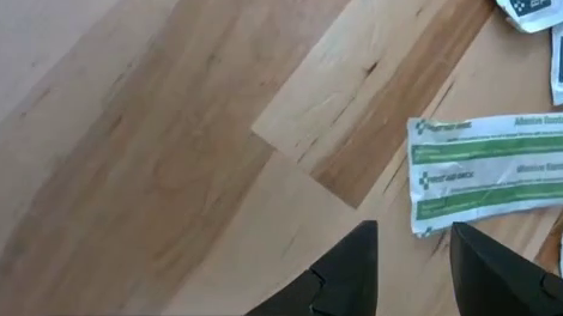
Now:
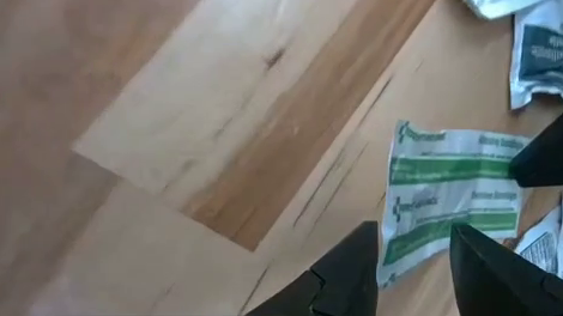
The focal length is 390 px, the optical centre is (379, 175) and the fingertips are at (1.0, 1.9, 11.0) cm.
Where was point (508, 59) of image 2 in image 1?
[548, 65]
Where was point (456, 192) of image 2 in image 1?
[497, 166]
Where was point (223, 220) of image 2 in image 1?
[336, 184]
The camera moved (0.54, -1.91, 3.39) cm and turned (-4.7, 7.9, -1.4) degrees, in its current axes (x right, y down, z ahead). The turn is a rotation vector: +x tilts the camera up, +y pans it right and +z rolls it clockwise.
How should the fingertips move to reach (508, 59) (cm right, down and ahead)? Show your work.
Same point in image 1: (548, 65)
Lens distortion: small
Corrected for the turn = (548, 65) rotated by (4.7, -7.9, 1.4) degrees = (494, 39)
Disparity in y = 39 − 59 = -20 px
Pixels from centre = 39 − 175 = -136 px
Depth = (focal length × move down − pixels from centre × move ahead) ÷ disparity = (390 × (-1.91) − (-136) × 3.39) ÷ (-20) = (-744.9 − (-461.04)) ÷ (-20) = -283.86 ÷ (-20) = 14.2 cm
Right of the camera = (x − centre x) × depth ÷ focal length = (508 − 379) × 14.2 ÷ 390 = 4.7 cm
Down from the camera = (y − centre y) × depth ÷ focal length = (59 − 175) × 14.2 ÷ 390 = -4.2 cm
Offset = (right, down, depth) − fingertips = (4.7, -4.2, 14.2) − (1.0, 1.9, 11.0) = (3.7, -6.1, 3.2) cm
Between the fingers? no
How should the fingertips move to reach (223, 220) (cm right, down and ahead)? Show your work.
Same point in image 1: (336, 184)
Lens distortion: small
Corrected for the turn = (336, 184) rotated by (4.7, -7.9, 1.4) degrees = (280, 150)
Disparity in y = 150 − 220 = -70 px
Pixels from centre = 150 − 175 = -25 px
Depth = (focal length × move down − pixels from centre × move ahead) ÷ disparity = (390 × (-1.91) − (-25) × 3.39) ÷ (-70) = (-744.9 − (-84.75)) ÷ (-70) = -660.15 ÷ (-70) = 9.4 cm
Right of the camera = (x − centre x) × depth ÷ focal length = (223 − 379) × 9.4 ÷ 390 = -3.8 cm
Down from the camera = (y − centre y) × depth ÷ focal length = (220 − 175) × 9.4 ÷ 390 = 1.1 cm
Offset = (right, down, depth) − fingertips = (-3.8, 1.1, 9.4) − (1.0, 1.9, 11.0) = (-4.8, -0.8, -1.6) cm
Between the fingers? maybe
